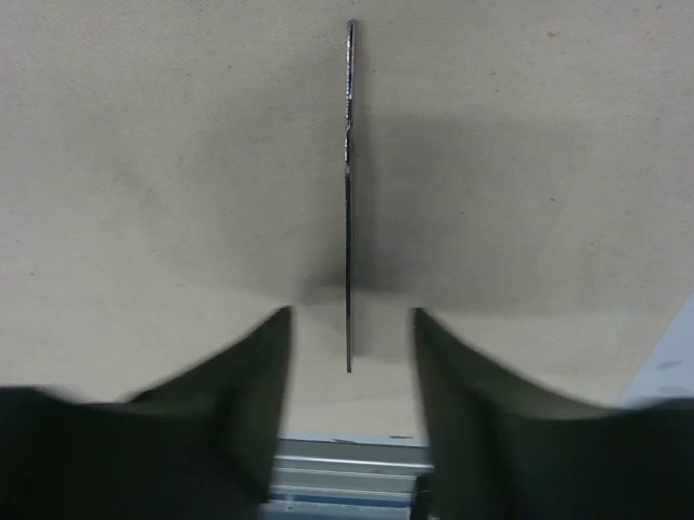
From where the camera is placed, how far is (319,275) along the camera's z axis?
0.493 feet

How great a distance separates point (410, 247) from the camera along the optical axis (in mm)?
139

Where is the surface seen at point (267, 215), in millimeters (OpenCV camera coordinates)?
(-28, -16, 134)

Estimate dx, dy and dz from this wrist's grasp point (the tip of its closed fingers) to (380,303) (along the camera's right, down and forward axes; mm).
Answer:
(10, -4, 9)

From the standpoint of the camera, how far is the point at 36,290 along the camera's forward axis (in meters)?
0.165

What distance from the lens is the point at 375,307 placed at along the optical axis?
16.0 cm

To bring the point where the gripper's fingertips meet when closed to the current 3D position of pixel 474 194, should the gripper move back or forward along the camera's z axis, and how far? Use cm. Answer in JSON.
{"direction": "back", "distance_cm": 2.5}

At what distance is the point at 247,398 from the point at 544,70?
0.100 m

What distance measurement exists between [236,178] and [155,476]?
0.089 metres

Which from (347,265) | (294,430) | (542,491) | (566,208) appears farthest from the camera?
(294,430)

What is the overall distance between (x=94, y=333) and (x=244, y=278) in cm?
8.1

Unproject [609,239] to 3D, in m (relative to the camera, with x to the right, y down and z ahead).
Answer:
(0.079, -0.008, 0.132)

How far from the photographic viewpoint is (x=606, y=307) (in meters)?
0.152

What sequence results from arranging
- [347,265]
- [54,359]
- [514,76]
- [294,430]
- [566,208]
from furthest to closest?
[294,430] > [54,359] > [347,265] > [566,208] > [514,76]

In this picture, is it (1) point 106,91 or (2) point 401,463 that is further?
(2) point 401,463

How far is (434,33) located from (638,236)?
8.9cm

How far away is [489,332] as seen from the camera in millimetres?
165

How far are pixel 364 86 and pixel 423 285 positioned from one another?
7.2 cm

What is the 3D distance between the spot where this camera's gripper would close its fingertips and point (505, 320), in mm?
59

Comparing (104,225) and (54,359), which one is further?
(54,359)

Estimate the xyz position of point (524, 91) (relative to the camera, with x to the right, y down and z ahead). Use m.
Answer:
(0.041, -0.043, 0.104)

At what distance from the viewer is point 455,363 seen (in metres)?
0.094

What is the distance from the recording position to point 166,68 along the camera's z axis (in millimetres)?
105

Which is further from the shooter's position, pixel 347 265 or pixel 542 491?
pixel 347 265

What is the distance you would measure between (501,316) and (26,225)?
17.0 centimetres

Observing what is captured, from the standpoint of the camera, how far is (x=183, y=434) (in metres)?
0.055

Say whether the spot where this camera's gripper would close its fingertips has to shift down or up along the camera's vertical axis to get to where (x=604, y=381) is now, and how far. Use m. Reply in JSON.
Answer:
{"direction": "down", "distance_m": 0.032}
